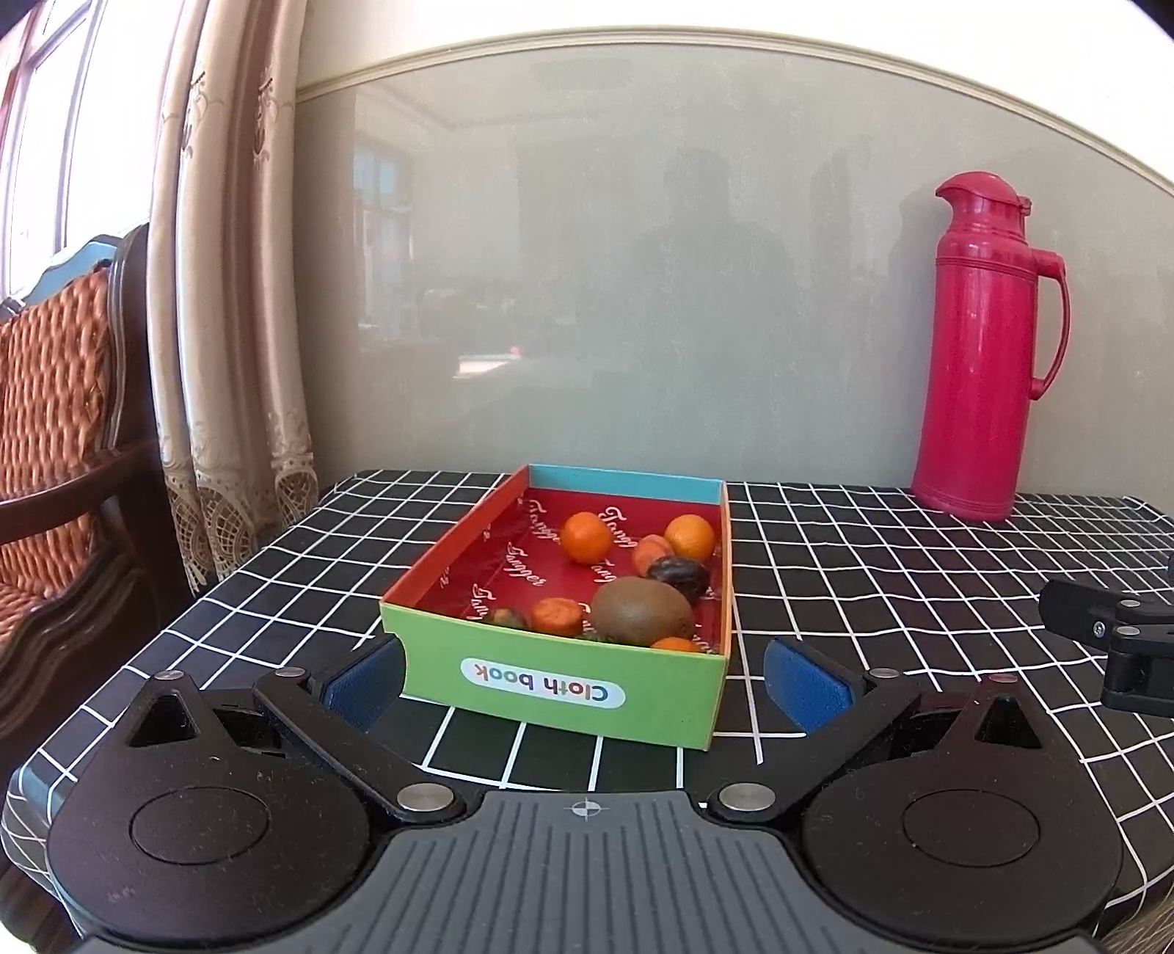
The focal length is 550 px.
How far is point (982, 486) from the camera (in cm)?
48.2
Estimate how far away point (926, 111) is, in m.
0.441
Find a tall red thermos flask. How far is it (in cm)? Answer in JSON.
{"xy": [984, 385], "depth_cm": 45.6}
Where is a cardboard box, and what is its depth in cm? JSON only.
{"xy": [503, 555], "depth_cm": 42.0}
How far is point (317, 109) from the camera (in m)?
0.532
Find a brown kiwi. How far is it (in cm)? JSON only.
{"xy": [633, 610], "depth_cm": 28.5}
